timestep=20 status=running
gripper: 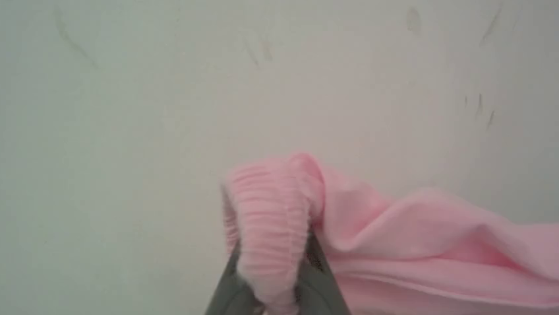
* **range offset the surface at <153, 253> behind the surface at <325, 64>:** 4.2 cm
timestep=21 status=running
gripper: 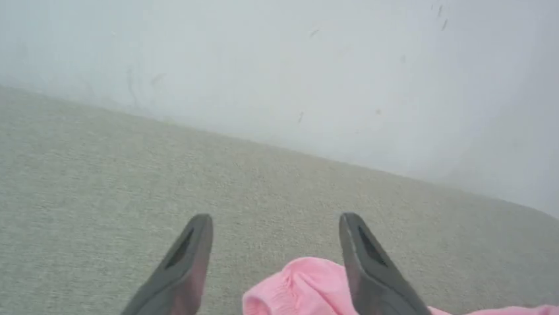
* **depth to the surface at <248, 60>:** 49.0 cm
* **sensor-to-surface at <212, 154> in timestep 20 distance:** 22.3 cm
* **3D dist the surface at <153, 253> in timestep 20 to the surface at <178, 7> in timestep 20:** 17.5 cm
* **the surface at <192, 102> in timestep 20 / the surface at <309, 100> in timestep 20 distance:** 7.4 cm
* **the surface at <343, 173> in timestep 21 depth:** 42.6 cm
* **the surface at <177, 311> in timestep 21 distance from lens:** 7.4 cm
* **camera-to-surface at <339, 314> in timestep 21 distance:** 18.6 cm
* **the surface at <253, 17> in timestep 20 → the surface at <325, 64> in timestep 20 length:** 5.3 cm
